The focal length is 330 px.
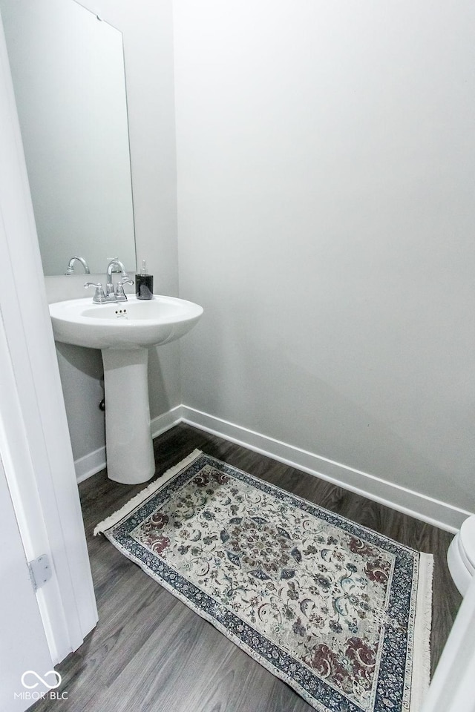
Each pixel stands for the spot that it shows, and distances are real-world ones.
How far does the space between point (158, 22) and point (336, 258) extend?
131 cm

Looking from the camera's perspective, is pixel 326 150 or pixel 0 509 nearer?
pixel 0 509

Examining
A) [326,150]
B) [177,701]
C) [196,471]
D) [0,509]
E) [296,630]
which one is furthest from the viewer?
[196,471]

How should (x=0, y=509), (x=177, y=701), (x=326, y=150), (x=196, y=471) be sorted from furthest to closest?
(x=196, y=471) > (x=326, y=150) > (x=177, y=701) > (x=0, y=509)

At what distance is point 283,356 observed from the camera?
1.61 m

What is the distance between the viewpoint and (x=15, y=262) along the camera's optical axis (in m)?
0.62

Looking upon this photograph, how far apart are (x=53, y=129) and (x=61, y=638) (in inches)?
64.6

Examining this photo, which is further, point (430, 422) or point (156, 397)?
point (156, 397)

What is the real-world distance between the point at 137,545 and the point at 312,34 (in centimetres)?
202

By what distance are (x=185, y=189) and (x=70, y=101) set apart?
1.93 feet

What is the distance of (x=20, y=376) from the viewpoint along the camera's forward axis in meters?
0.67

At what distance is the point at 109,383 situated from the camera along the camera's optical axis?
141 centimetres

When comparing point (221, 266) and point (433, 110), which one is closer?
point (433, 110)

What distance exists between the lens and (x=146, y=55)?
4.73 feet

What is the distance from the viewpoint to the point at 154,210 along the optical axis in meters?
1.63

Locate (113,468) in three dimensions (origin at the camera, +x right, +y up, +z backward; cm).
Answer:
(-58, -53, -154)

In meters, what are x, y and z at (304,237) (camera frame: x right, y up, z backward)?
(0.29, 0.51, -1.42)

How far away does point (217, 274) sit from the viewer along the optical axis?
1.71 m

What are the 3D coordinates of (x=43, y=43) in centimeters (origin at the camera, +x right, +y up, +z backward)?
(-68, 109, -115)

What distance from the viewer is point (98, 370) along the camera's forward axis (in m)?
1.54

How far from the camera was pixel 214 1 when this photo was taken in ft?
4.56

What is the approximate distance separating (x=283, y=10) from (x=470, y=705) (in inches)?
76.2

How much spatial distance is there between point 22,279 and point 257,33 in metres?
1.44
